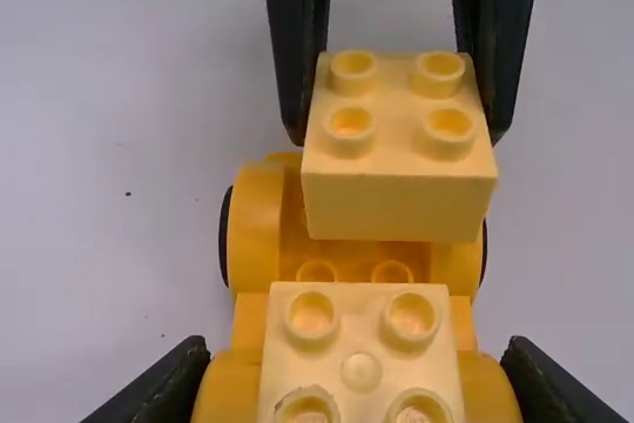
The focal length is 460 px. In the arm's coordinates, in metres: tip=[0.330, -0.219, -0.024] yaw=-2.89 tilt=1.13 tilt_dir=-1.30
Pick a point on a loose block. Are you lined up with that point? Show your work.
Loose block: pixel (398, 154)
Going straight down, the gripper lands at: (350, 364)
Error right in the image ≈ 0.009 m
Error up in the image ≈ 0.022 m
Image right, in the arm's axes = (cos(yaw), sin(yaw)) = (cos(-2.89), sin(-2.89)) = (-0.969, -0.249)
Image up, in the arm's axes = (-sin(yaw), cos(yaw)) = (0.249, -0.969)
Move = error right · image right + error up · image up = 0.009 · (-0.969, -0.249) + 0.022 · (0.249, -0.969) = (-0.003, -0.024) m
Goal = tip + move = (0.330, -0.219) + (-0.003, -0.024) = (0.327, -0.243) m
Length of the move = √((-0.003)² + (-0.024)²) = 0.024 m
Lined up (within 0.02 m)? 0.024 ≥ 0.02, so no
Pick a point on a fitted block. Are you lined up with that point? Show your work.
Fitted block: pixel (363, 376)
Going straight down, the gripper lands at: (350, 364)
Error right in the image ≈ 0.003 m
Error up in the image ≈ -0.010 m
Image right, in the arm's axes = (cos(yaw), sin(yaw)) = (cos(-2.89), sin(-2.89)) = (-0.969, -0.249)
Image up, in the arm's axes = (-sin(yaw), cos(yaw)) = (0.249, -0.969)
Move = error right · image right + error up · image up = 0.003 · (-0.969, -0.249) + (-0.010) · (0.249, -0.969) = (-0.005, 0.009) m
Goal = tip + move = (0.330, -0.219) + (-0.005, 0.009) = (0.325, -0.210) m
Length of the move = √((-0.005)² + 0.009²) = 0.010 m
Lined up (within 0.02 m)? 0.010 < 0.02, so yes
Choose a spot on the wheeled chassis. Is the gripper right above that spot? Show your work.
Wheeled chassis: pixel (350, 257)
Going straight down, the gripper lands at: (350, 364)
Error right in the image ≈ 0.001 m
Error up in the image ≈ 0.023 m
Image right, in the arm's axes = (cos(yaw), sin(yaw)) = (cos(-2.89), sin(-2.89)) = (-0.969, -0.249)
Image up, in the arm's axes = (-sin(yaw), cos(yaw)) = (0.249, -0.969)
Move = error right · image right + error up · image up = 0.001 · (-0.969, -0.249) + 0.023 · (0.249, -0.969) = (0.005, -0.023) m
Goal = tip + move = (0.330, -0.219) + (0.005, -0.023) = (0.335, -0.242) m
Length of the move = √(0.005² + (-0.023)²) = 0.024 m
Lined up (within 0.02 m)? 0.024 ≥ 0.02, so no
